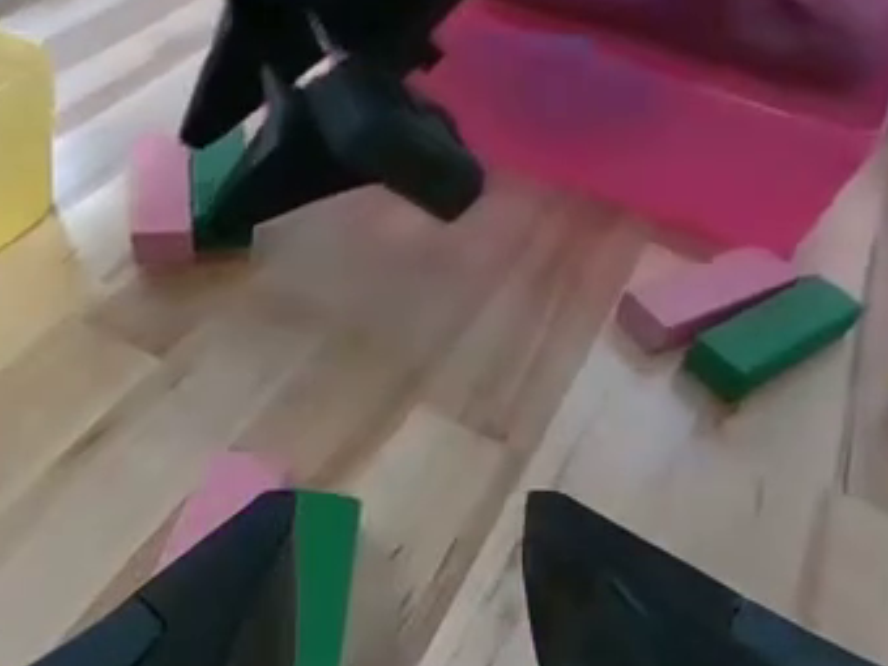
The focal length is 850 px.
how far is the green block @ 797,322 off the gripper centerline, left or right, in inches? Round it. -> 6 inches to the right
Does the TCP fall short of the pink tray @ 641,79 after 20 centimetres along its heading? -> Yes
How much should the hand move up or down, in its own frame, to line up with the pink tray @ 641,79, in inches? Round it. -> 2 inches up
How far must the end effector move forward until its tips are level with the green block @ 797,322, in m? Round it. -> 0.22 metres
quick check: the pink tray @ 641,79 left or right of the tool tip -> Right
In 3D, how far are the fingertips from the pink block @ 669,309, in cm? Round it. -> 25 centimetres
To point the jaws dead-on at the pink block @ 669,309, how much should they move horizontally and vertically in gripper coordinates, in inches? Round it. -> 5 inches to the right, 1 inch down
